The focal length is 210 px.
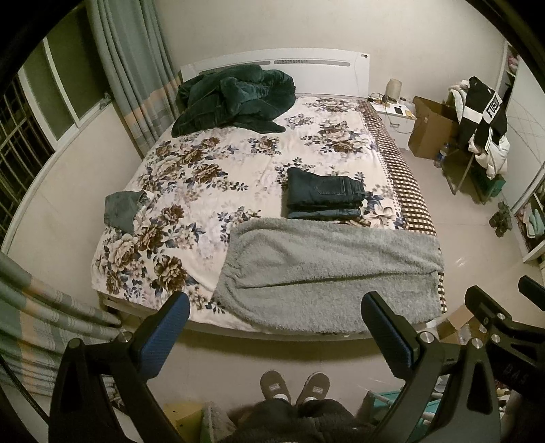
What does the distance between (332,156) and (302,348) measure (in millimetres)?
1108

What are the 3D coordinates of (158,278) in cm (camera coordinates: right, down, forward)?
(-51.4, 21.4, 81.8)

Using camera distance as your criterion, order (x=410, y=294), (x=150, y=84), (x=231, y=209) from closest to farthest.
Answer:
(x=410, y=294)
(x=231, y=209)
(x=150, y=84)

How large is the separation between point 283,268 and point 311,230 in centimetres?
19.2

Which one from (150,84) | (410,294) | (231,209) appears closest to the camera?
(410,294)

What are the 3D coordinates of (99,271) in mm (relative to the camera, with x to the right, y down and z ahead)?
(-963, 229, 842)

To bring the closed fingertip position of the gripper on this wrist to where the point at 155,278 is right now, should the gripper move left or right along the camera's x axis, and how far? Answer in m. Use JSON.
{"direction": "left", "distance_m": 0.535}

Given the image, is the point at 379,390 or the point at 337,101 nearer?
the point at 379,390

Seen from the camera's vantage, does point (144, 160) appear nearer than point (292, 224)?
No

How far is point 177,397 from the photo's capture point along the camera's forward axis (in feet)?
2.851

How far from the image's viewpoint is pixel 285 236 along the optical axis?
0.849 meters

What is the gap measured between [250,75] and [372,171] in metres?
1.302

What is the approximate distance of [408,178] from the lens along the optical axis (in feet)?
3.172

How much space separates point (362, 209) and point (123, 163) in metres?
1.820

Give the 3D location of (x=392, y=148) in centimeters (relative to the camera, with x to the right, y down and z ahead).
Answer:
(79.7, -54.5, 114.3)

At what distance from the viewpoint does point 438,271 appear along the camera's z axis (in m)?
0.688

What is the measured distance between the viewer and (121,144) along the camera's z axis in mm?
1302

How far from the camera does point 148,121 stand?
1.429 meters

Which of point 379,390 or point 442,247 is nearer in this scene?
point 379,390

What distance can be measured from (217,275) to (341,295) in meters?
0.489

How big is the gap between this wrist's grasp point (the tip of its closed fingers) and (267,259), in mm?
683

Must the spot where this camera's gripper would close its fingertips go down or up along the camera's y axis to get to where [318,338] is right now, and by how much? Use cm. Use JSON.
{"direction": "down", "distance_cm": 38.2}

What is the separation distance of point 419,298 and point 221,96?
1744 mm

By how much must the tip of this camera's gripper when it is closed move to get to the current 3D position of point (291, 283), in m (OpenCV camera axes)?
(0.068, 0.164, 0.634)

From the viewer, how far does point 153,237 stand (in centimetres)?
90.8

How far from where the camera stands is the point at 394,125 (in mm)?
1617

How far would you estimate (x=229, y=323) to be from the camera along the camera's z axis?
719mm
